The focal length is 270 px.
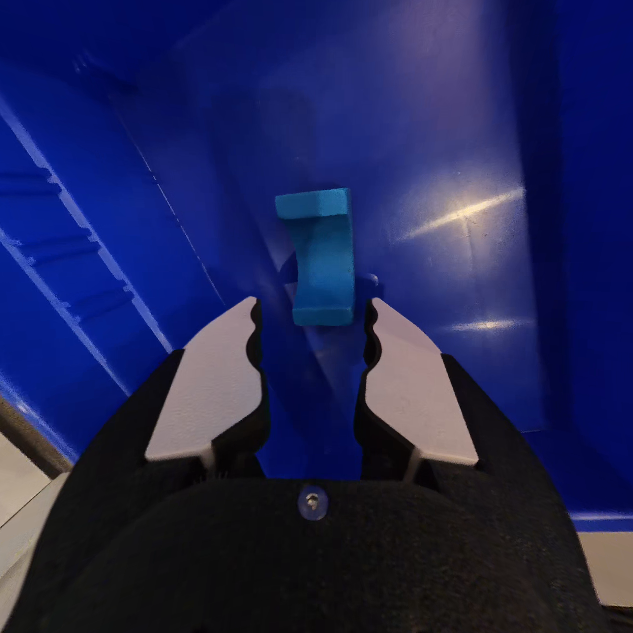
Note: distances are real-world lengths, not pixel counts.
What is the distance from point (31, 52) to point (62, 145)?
0.097 ft

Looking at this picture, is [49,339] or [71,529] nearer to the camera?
[71,529]

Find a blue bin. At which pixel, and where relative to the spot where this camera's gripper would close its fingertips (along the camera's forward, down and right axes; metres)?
(103, 205), offset (-0.027, -0.041, -0.094)

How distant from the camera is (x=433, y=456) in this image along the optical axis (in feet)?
0.201

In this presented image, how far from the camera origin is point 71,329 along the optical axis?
9.8 centimetres

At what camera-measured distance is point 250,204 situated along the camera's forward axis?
0.143m

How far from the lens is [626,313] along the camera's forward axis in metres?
0.106

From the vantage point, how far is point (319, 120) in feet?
0.400

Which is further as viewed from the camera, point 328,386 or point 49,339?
point 328,386

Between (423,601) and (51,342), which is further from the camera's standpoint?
(51,342)

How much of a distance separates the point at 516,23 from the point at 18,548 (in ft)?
8.125

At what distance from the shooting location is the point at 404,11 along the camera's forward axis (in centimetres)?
10.2

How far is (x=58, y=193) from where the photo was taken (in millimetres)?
104

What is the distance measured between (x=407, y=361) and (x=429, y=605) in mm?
59

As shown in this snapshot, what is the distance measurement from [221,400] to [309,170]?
0.374ft

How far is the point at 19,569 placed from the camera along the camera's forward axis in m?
1.488

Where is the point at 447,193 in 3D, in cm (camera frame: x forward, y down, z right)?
(12.6, -5.8, 6.2)

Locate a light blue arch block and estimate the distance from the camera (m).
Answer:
(323, 260), 0.137 m

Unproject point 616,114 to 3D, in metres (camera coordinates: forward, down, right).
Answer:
(0.086, -0.065, 0.097)
